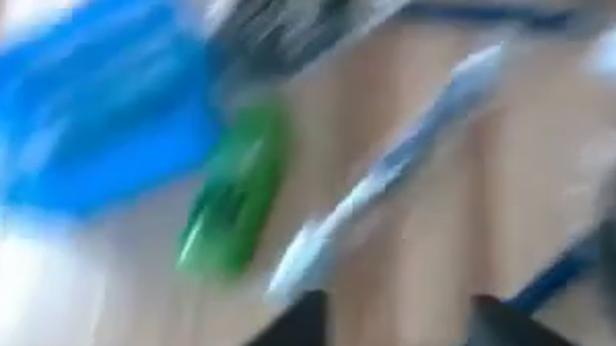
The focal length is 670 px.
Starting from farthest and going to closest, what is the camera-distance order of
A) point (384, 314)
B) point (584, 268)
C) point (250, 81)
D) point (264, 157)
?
point (250, 81)
point (264, 157)
point (384, 314)
point (584, 268)

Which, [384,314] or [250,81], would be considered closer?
[384,314]

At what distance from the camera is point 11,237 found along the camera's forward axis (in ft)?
1.424

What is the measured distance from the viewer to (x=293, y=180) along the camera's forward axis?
36.4 cm

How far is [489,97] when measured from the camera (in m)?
0.336

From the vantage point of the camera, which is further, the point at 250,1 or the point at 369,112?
the point at 250,1

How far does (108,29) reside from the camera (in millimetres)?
411

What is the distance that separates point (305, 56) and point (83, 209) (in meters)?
0.154

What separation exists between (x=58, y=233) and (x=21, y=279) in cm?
3.6

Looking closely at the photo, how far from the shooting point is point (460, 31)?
1.179ft

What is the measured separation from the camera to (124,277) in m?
0.384

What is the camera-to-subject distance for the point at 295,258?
0.337 meters

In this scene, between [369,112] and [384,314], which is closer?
[384,314]

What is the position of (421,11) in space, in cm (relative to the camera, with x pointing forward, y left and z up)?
(37.6, -6.3, 9.0)

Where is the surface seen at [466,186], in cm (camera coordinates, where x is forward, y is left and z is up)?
(32.2, -7.7, -0.7)

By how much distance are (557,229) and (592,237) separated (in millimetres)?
16

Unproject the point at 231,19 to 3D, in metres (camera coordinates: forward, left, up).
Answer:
(0.425, 0.047, 0.095)

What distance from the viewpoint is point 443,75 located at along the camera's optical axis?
35.3cm

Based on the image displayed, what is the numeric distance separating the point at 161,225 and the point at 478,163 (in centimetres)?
18.3

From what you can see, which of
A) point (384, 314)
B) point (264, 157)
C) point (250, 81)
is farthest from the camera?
point (250, 81)

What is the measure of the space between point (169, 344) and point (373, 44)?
0.199 meters

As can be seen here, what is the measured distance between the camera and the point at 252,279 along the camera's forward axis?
1.146 ft

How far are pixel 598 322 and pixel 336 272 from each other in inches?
4.87
